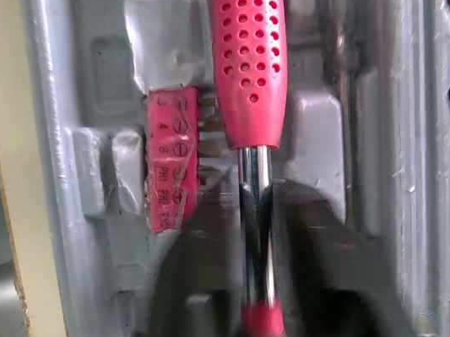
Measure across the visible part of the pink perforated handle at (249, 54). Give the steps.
Real size ≈ 2.1 cm
Opposite edges: (213, 56), (286, 53)
Size in the image = sqrt((286 - 213)^2 + (56 - 53)^2) = 73 px
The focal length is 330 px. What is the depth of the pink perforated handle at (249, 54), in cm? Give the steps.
Depth = focal length * real size / size in the image = 330 * 2.1 / 73 = 9.5 cm
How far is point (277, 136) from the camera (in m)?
0.097
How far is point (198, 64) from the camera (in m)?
0.109
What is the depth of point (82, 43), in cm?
11.5
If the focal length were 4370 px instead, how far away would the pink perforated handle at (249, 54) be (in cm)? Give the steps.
Depth = focal length * real size / size in the image = 4370 * 2.1 / 73 = 125.7 cm
